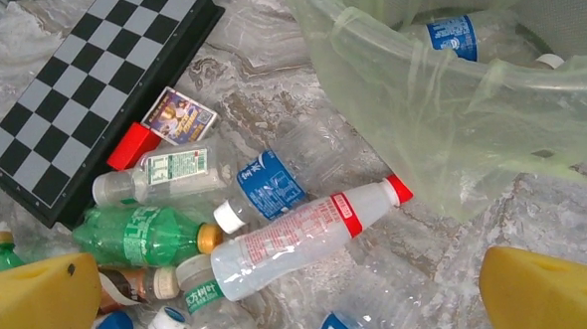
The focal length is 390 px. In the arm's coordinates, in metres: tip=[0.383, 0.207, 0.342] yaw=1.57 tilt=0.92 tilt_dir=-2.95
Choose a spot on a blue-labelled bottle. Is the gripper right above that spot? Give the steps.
Blue-labelled bottle: at (454, 37)
Going straight down, the gripper lands at: (372, 300)
Gap right in the image ≈ 0.113 m
Gap up in the image ≈ 0.238 m
Image right, in the arm's axes = (cos(yaw), sin(yaw)) = (cos(1.57), sin(1.57)) = (0.001, 1.000)
Image up, in the arm's axes = (-sin(yaw), cos(yaw)) = (-1.000, 0.001)
Move = gap right · image right + gap up · image up = 0.113 · (0.001, 1.000) + 0.238 · (-1.000, 0.001) = (-0.238, 0.113) m
Target = tip + move = (0.383, 0.207) + (-0.238, 0.113) = (0.145, 0.320) m
Distance to move = √((-0.238)² + 0.113²) = 0.263 m
Lined up (within 0.02 m)? 0.263 ≥ 0.02, so no
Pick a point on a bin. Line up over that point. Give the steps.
Bin: at (363, 52)
Going straight down, the gripper lands at: (372, 300)
Gap right in the image ≈ 0.023 m (measured in the arm's xy plane; from this camera angle, the point appears left of the landing spot)
Gap up in the image ≈ 0.084 m
Image right, in the arm's axes = (cos(yaw), sin(yaw)) = (cos(1.57), sin(1.57)) = (0.001, 1.000)
Image up, in the arm's axes = (-sin(yaw), cos(yaw)) = (-1.000, 0.001)
Move = gap right · image right + gap up · image up = 0.023 · (0.001, 1.000) + 0.084 · (-1.000, 0.001) = (-0.084, 0.023) m
Target = tip + move = (0.383, 0.207) + (-0.084, 0.023) = (0.299, 0.230) m
Distance to move = √((-0.084)² + 0.023²) = 0.087 m
Lined up before the move (within 0.02 m)? 0.087 ≥ 0.02, so no
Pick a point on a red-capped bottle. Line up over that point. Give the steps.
Red-capped bottle: at (304, 242)
Going straight down, the gripper lands at: (372, 300)
Gap right in the image ≈ -0.053 m
Gap up in the image ≈ 0.049 m
Image right, in the arm's axes = (cos(yaw), sin(yaw)) = (cos(1.57), sin(1.57)) = (0.001, 1.000)
Image up, in the arm's axes = (-sin(yaw), cos(yaw)) = (-1.000, 0.001)
Move = gap right · image right + gap up · image up = -0.053 · (0.001, 1.000) + 0.049 · (-1.000, 0.001) = (-0.049, -0.053) m
Target = tip + move = (0.383, 0.207) + (-0.049, -0.053) = (0.334, 0.154) m
Distance to move = √((-0.049)² + (-0.053)²) = 0.072 m
Lined up before the move (within 0.02 m)? 0.072 ≥ 0.02, so no
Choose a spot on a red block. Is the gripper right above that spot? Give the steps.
Red block: at (132, 147)
Going straight down, the gripper lands at: (372, 300)
Gap right in the image ≈ -0.264 m
Gap up in the image ≈ 0.174 m
Image right, in the arm's axes = (cos(yaw), sin(yaw)) = (cos(1.57), sin(1.57)) = (0.001, 1.000)
Image up, in the arm's axes = (-sin(yaw), cos(yaw)) = (-1.000, 0.001)
Move = gap right · image right + gap up · image up = -0.264 · (0.001, 1.000) + 0.174 · (-1.000, 0.001) = (-0.174, -0.264) m
Target = tip + move = (0.383, 0.207) + (-0.174, -0.264) = (0.209, -0.057) m
Distance to move = √((-0.174)² + (-0.264)²) = 0.316 m
Lined up (within 0.02 m)? 0.316 ≥ 0.02, so no
